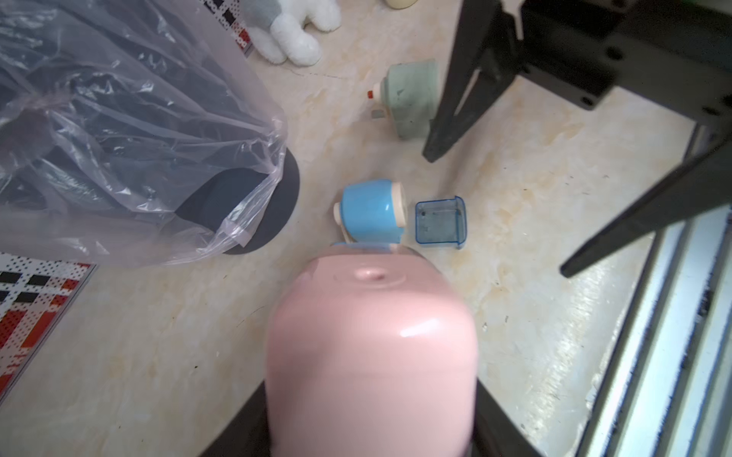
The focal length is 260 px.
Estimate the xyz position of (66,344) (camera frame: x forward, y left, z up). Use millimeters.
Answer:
(431, 511, -187)

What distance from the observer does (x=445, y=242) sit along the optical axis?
31.8cm

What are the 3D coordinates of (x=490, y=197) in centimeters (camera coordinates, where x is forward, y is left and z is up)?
(32.4, -15.1, 3.4)

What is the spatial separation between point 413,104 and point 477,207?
14.4cm

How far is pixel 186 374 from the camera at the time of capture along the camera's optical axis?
358 mm

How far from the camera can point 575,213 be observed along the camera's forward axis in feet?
0.96

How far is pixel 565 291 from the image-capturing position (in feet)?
0.90

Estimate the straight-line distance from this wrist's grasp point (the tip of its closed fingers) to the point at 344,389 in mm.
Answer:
45

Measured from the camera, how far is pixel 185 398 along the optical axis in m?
0.35

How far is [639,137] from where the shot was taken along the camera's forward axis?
0.30 meters

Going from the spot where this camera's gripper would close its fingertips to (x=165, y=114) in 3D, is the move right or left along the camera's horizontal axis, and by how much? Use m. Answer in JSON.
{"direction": "left", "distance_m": 0.143}

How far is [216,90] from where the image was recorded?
0.21 meters

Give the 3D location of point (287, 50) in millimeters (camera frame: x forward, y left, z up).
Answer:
(462, 148, 295)

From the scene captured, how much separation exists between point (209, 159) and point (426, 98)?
240 millimetres

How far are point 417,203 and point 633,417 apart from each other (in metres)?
0.28

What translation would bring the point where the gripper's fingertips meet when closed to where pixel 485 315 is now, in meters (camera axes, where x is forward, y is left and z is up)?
(0.190, -0.128, -0.043)

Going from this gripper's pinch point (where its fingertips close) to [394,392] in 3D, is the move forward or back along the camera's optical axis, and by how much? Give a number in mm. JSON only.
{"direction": "back", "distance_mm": 42}

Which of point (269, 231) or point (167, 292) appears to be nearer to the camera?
point (269, 231)

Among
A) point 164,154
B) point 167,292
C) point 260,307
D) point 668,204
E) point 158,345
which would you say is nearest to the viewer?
point 668,204

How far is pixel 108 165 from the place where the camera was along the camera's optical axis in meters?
0.17

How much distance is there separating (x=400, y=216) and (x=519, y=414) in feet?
0.71

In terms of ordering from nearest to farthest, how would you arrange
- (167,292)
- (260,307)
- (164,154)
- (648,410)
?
(164,154)
(648,410)
(260,307)
(167,292)

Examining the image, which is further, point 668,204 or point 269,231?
point 269,231

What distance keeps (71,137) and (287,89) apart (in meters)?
0.38

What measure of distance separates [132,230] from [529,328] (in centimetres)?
37.6

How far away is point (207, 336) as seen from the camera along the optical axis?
0.37 meters

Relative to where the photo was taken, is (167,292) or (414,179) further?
(167,292)
